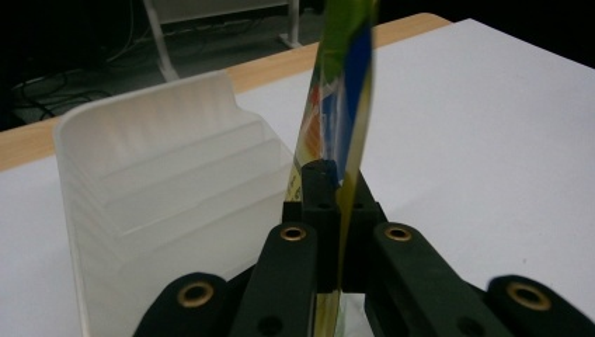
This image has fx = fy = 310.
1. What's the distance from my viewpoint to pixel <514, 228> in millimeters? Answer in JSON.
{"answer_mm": 265}
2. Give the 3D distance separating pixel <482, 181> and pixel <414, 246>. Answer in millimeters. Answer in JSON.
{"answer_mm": 280}
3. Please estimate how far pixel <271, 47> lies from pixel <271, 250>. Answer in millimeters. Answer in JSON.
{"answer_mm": 1878}
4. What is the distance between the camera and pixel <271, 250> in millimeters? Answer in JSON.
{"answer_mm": 67}
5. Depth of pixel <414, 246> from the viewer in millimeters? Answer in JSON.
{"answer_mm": 68}
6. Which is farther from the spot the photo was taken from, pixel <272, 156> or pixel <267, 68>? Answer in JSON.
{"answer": "pixel <267, 68>"}
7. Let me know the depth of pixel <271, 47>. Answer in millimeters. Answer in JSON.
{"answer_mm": 1789}
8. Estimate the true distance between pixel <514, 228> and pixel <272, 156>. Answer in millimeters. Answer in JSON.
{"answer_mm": 220}
